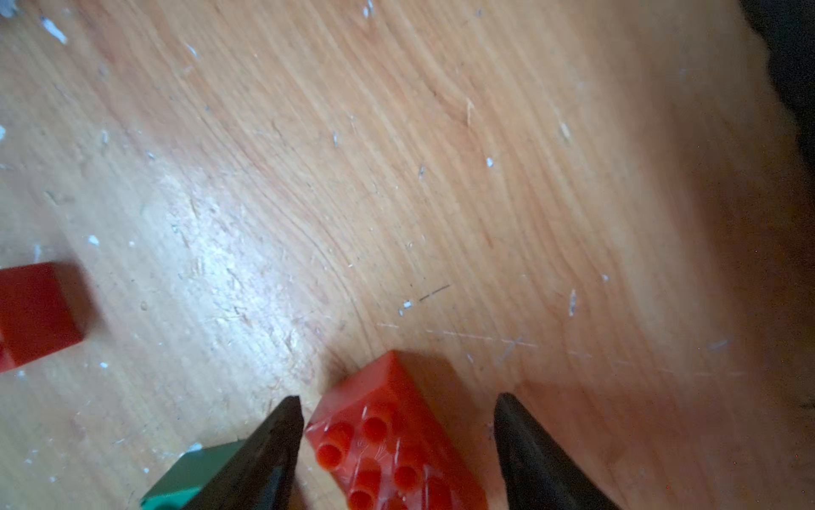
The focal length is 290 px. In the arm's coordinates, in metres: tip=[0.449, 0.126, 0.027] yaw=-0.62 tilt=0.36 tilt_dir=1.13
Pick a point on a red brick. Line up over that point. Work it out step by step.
Red brick: pixel (388, 441)
Going straight down, the gripper lands at: (401, 412)
Gap right in the picture ≈ -0.003 m
Gap up in the picture ≈ -0.002 m
Picture right, in the arm's axes = (cos(yaw), sin(yaw)) = (cos(-0.62), sin(-0.62)) = (0.814, -0.581)
Picture up, in the arm's axes = (-sin(yaw), cos(yaw)) = (0.581, 0.814)
Move = gap right × picture right + gap up × picture up = -0.003 × (0.814, -0.581) + (-0.002) × (0.581, 0.814) = (-0.004, 0.000) m
New position = tip + move = (0.449, 0.126) + (-0.004, 0.000) = (0.445, 0.126) m
Length of the move = √((-0.004)² + 0.000²) = 0.004 m
Lined up before the move (within 0.02 m)? 0.004 < 0.02, so yes
